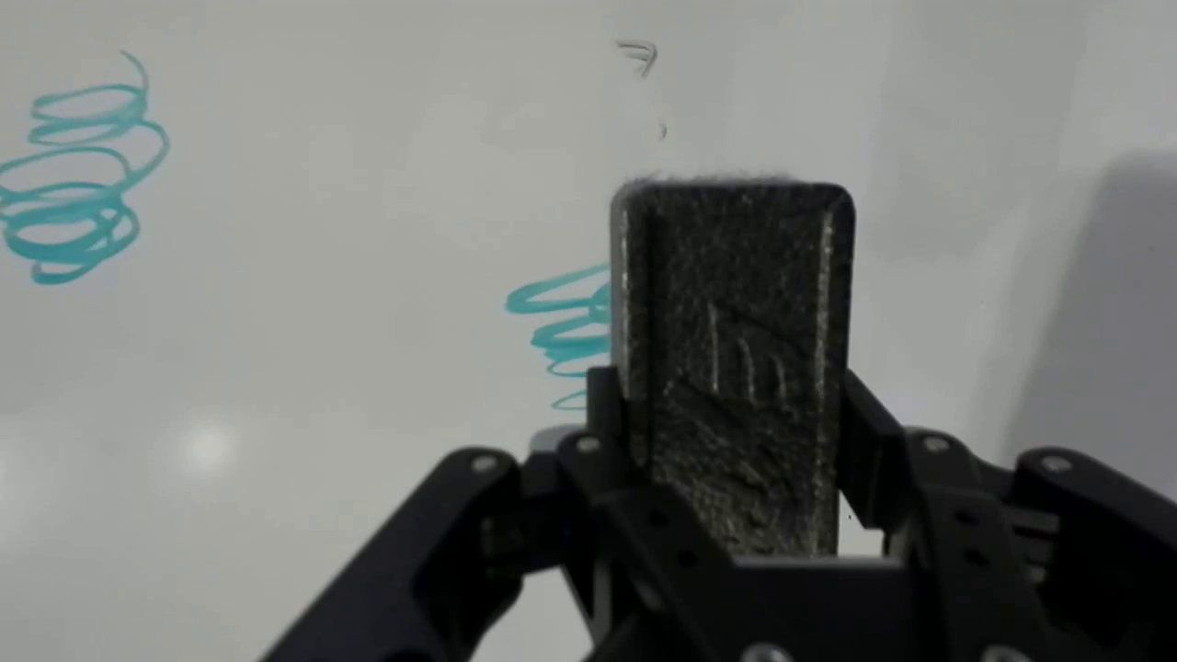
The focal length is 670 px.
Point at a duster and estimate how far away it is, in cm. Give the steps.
Pixel: (736, 323)
Opposite edges: (613, 363), (846, 370)
Size in pixels = √((846 - 613)² + (370 - 363)²) = 233 px
Actual size ≈ 4.9 cm
Distance from the camera = focal length · actual size / size in pixels = 670 · 4.9 / 233 = 14.1 cm
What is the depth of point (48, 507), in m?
0.296
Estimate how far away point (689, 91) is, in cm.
27.4
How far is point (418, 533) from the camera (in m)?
0.098
